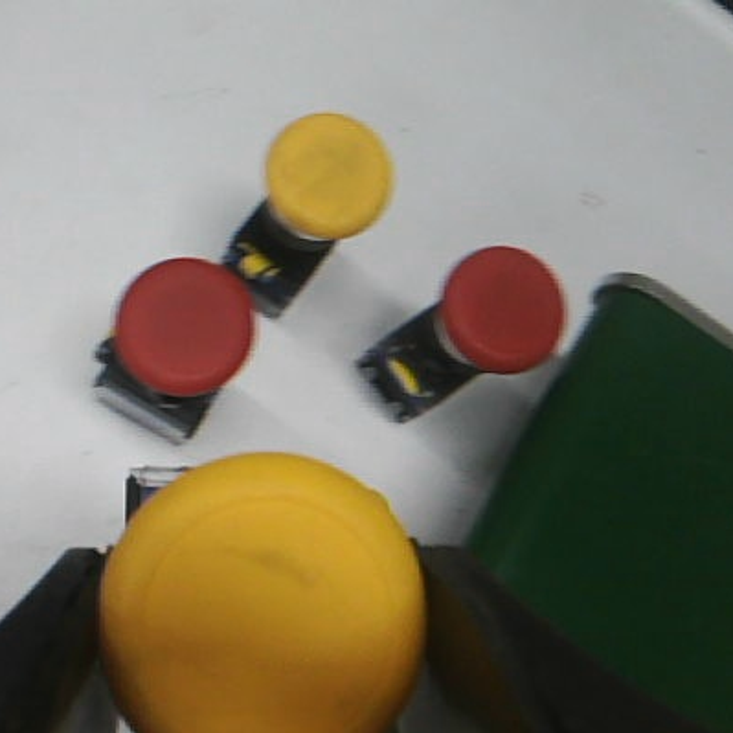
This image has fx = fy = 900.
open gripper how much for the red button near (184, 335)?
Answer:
36 millimetres
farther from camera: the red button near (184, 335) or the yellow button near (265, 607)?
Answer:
The red button
